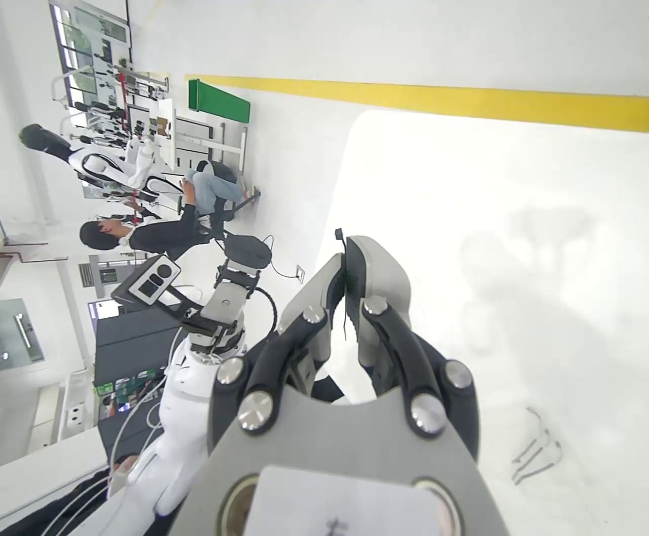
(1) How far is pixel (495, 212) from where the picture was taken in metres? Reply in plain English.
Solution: I'd estimate 0.29 meters.
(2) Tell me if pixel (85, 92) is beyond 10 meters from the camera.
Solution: No.
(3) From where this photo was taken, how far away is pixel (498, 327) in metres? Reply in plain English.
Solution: I'd say 0.30 meters.
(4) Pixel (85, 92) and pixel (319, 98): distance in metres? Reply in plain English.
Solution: About 6.42 meters.
